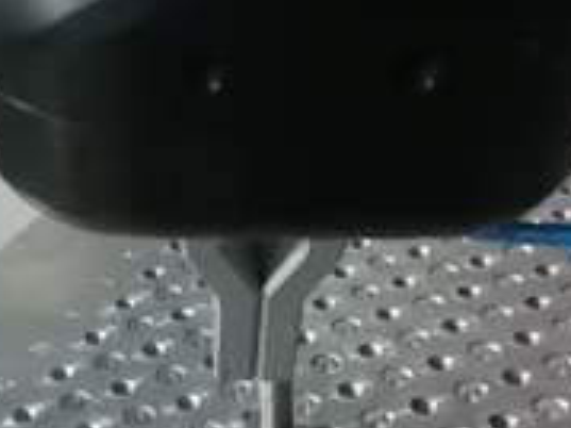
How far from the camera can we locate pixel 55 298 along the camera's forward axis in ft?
1.019

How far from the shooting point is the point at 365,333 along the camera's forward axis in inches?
11.44

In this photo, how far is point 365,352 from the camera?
0.936 feet

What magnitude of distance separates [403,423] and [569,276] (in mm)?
92

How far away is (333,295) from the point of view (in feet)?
1.016

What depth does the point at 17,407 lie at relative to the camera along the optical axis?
10.21 inches

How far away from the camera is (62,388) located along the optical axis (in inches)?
10.49

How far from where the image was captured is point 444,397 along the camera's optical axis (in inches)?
10.37

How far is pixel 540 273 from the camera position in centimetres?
32.3

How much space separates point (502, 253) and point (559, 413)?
79mm

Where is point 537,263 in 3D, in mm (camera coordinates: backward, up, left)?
(-324, -16, -81)

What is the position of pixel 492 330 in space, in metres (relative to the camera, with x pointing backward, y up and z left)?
(-0.291, -0.034, -0.060)

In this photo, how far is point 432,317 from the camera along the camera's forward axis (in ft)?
0.974

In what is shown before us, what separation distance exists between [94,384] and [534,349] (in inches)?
4.93

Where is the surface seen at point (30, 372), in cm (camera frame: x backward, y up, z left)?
(-27.4, -4.6, 7.4)
